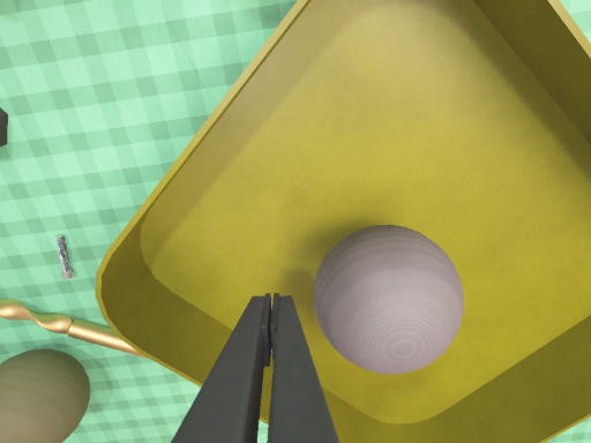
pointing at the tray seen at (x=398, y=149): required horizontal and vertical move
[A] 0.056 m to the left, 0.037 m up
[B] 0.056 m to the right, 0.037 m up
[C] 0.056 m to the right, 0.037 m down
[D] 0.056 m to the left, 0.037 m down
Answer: B
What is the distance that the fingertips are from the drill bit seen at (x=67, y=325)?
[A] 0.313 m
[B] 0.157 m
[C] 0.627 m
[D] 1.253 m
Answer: B
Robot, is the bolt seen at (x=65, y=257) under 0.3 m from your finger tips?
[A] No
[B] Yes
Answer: B
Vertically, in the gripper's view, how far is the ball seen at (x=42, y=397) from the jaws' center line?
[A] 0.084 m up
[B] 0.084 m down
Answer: B
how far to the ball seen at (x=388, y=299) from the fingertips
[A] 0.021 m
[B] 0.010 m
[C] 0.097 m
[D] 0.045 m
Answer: D
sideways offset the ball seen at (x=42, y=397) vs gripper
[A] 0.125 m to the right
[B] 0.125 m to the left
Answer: B
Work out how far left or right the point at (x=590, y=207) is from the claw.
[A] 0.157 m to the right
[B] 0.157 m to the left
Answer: A
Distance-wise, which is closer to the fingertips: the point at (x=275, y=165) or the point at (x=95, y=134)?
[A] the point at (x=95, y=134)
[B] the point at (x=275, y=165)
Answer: B
